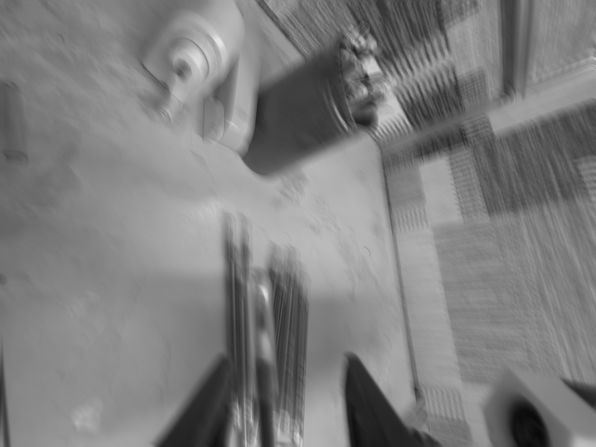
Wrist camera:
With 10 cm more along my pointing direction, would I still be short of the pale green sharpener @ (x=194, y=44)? yes
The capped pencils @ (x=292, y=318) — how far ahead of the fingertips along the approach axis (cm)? 19.0 cm
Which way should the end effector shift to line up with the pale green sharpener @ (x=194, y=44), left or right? left
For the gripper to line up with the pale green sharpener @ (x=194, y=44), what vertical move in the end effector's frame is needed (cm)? up by 11.5 cm
